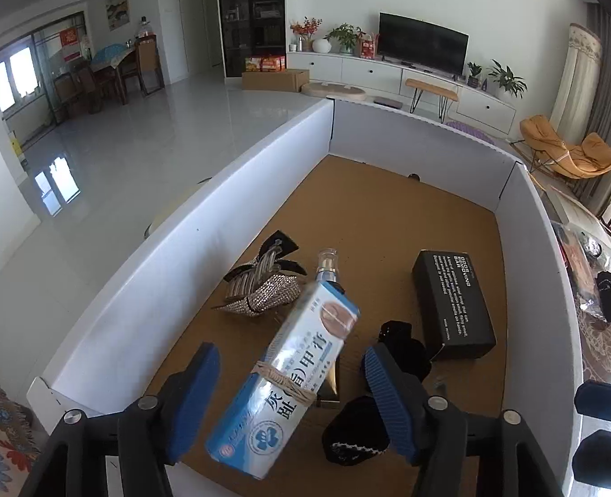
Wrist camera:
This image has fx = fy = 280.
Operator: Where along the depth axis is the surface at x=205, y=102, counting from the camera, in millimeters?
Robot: 2422
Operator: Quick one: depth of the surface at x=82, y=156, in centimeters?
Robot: 189.9
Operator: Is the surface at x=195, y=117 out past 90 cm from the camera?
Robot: yes
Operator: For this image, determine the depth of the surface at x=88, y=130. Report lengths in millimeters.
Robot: 2383
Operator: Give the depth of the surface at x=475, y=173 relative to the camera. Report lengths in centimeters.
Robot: 34.8
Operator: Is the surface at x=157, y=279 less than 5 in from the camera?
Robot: no
